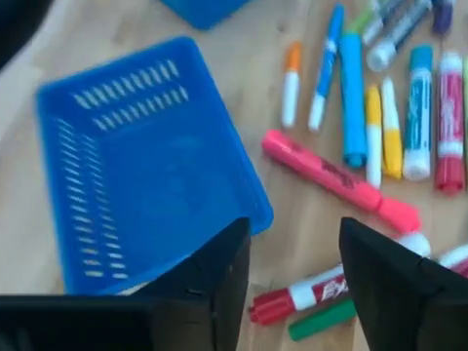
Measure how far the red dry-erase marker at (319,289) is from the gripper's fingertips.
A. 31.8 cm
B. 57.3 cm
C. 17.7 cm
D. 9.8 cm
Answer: D. 9.8 cm
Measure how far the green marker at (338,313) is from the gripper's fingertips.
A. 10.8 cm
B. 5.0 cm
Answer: A. 10.8 cm
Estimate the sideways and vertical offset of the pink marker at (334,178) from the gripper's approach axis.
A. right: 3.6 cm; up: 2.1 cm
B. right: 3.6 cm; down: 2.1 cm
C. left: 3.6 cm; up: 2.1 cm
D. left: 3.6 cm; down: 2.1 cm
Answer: B. right: 3.6 cm; down: 2.1 cm
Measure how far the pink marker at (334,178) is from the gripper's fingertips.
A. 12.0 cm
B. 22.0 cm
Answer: A. 12.0 cm
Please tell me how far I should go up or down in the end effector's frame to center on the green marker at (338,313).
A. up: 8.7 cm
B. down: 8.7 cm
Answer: B. down: 8.7 cm
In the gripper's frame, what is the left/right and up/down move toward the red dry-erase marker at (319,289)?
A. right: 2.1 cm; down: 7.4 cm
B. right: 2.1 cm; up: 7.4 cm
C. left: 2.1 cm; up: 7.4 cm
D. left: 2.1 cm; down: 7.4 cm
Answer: A. right: 2.1 cm; down: 7.4 cm
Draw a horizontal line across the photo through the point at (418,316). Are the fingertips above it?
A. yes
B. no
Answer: A. yes
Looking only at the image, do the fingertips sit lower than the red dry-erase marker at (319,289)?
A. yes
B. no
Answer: B. no
